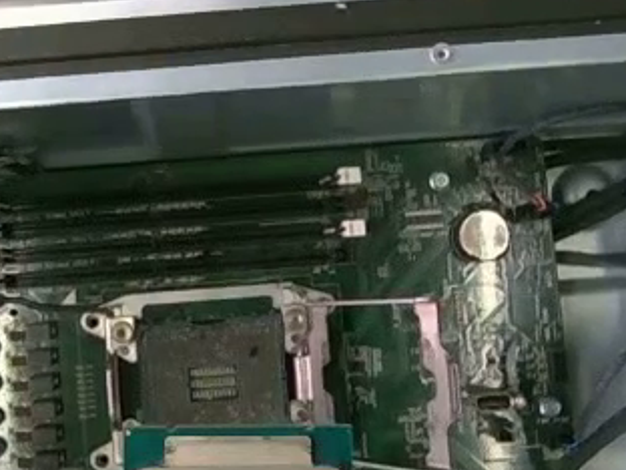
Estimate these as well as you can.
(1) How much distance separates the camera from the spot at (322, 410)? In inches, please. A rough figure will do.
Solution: 12 in, roughly.
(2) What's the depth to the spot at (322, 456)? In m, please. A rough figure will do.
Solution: About 0.17 m from the camera.
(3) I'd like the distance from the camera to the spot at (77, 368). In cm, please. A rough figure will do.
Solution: Close to 31 cm.
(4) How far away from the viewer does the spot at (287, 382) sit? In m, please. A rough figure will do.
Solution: Roughly 0.32 m.
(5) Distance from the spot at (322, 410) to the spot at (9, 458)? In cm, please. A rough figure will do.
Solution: That's roughly 13 cm.
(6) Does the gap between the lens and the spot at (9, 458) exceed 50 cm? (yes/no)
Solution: no
